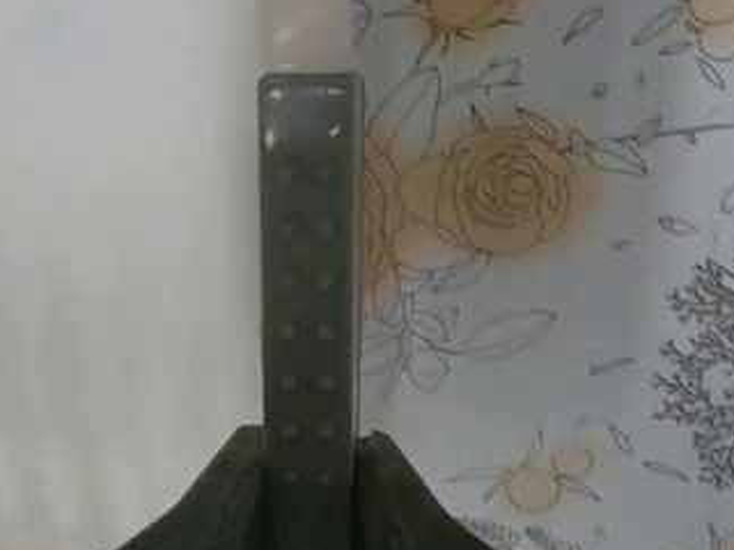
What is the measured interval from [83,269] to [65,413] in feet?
0.118

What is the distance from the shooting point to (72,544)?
9.26 inches

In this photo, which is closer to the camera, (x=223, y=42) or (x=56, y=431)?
(x=223, y=42)

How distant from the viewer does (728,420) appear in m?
0.209

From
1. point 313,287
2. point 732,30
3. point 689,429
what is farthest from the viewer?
point 689,429

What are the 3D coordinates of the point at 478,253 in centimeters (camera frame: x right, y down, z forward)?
(2.3, -0.4, 20.6)

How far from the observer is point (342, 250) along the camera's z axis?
130 mm

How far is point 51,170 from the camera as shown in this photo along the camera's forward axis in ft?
0.694

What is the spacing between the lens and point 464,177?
0.665ft

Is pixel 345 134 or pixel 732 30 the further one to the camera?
pixel 732 30

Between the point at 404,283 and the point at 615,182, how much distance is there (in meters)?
0.047

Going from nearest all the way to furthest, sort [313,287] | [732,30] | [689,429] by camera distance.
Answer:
[313,287], [732,30], [689,429]

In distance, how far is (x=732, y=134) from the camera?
0.194 metres

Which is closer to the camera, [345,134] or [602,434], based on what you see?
[345,134]

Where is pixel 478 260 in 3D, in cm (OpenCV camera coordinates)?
(2.3, -0.3, 20.7)

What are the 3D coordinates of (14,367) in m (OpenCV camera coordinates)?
(-0.082, 0.022, 0.225)

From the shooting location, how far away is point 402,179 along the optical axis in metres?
0.204

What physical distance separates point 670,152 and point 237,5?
0.293 ft

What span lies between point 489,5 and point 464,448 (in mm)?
93

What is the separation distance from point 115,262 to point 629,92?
0.112 m

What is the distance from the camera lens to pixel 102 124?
0.208 metres

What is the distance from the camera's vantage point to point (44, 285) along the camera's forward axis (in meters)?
0.219

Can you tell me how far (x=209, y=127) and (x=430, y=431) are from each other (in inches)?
3.18
